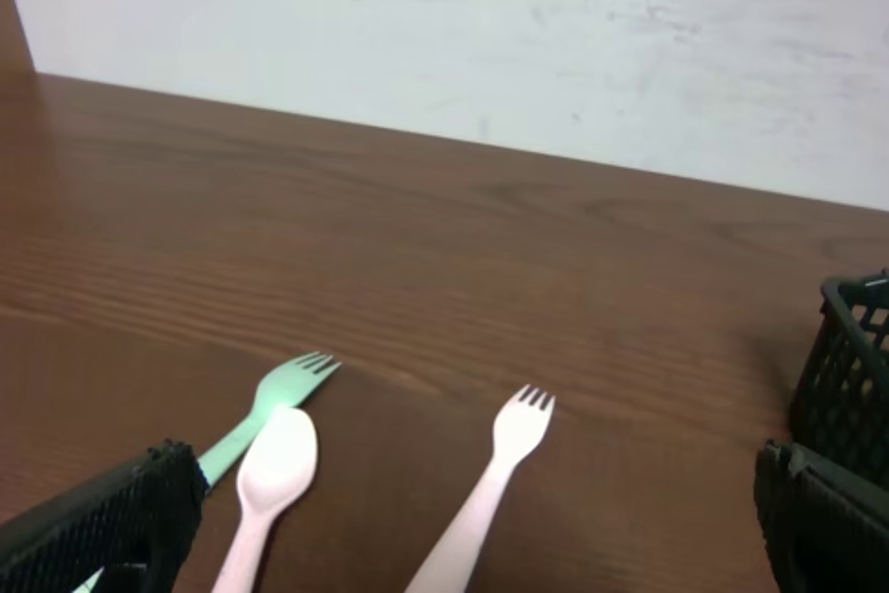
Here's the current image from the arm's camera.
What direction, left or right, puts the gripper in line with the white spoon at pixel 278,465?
left
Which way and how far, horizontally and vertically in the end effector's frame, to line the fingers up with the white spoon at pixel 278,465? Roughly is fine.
left by 9 cm / down by 13 cm
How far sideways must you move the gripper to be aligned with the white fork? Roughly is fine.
right by 3 cm
